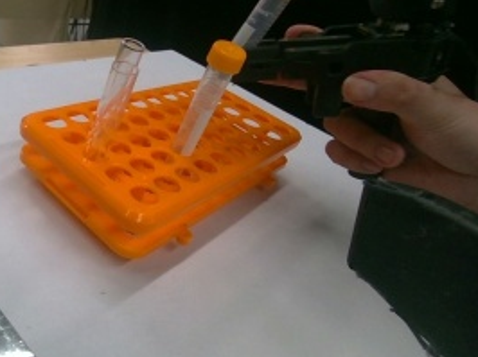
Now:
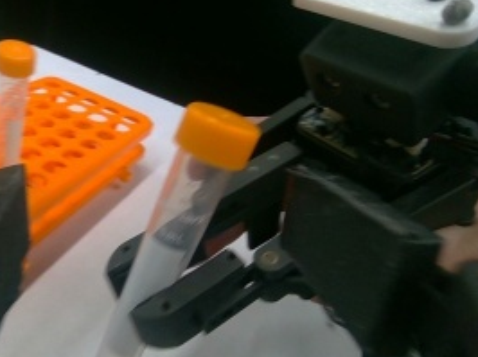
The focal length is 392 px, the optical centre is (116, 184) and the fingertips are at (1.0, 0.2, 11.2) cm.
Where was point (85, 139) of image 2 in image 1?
[243, 139]
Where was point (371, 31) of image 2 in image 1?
out of view
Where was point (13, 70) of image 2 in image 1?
[224, 66]
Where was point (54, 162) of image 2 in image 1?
[220, 154]
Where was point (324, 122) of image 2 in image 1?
out of view
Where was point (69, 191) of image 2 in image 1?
[230, 182]
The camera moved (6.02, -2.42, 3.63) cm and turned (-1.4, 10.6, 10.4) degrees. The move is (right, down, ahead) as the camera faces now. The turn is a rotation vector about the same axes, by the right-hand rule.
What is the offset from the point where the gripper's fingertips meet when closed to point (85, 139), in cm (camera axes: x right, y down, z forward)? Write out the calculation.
In image 1: (243, 139)
Lens distortion: small
Corrected for the turn = (243, 139) rotated by (1.4, -10.6, -10.4) degrees = (157, 116)
Parallax in x = 157 - 85 = 72 px
Pixels from centre = 157 - 116 = 41 px
Depth = (focal length * move right - pixels from centre * move ahead) / parallax = (392 * 6.02 - 41 * 3.63) / 72 = (2359.84 - 148.83) / 72 = 2211.01 / 72 = 30.7 cm
Right of the camera = (x - centre x) * depth / focal length = (85 - 116) * 30.7 / 392 = -2.4 cm
Down from the camera = (y - centre y) * depth / focal length = (139 - 184) * 30.7 / 392 = -3.5 cm
Offset = (right, down, depth) - fingertips = (-2.4, -3.5, 30.7) - (1.0, 0.2, 11.2) = (-3.4, -3.7, 19.5) cm
Between the fingers? no
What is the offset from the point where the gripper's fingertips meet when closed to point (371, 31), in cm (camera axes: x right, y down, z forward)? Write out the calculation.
In image 1: out of view, so can't triangulate
Depth: about 12.4 cm
Right of the camera = (x - centre x) * depth / focal length = (371 - 116) * 12.4 / 392 = 8.1 cm
Down from the camera = (y - centre y) * depth / focal length = (31 - 184) * 12.4 / 392 = -4.8 cm
Offset = (right, down, depth) - fingertips = (8.1, -4.8, 12.4) - (1.0, 0.2, 11.2) = (7.1, -5.0, 1.2) cm
Between the fingers? no
